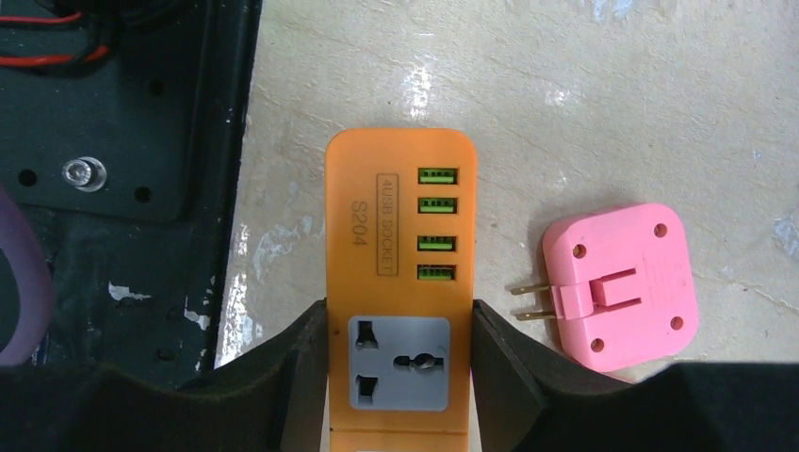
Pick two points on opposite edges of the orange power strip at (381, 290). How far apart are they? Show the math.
Physical size ≈ 4.5 cm
Edge pixels: (326, 290), (473, 290)
Size in pixels = 473 - 326 = 147 px
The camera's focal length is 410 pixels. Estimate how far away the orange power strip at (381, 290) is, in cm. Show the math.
Depth = focal length * physical size / size in pixels = 410 * 4.5 / 147 = 12.6 cm
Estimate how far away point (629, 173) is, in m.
0.18
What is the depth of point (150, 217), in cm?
15.4
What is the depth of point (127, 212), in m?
0.15
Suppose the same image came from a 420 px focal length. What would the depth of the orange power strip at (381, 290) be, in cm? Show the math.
Depth = focal length * physical size / size in pixels = 420 * 4.5 / 147 = 12.9 cm
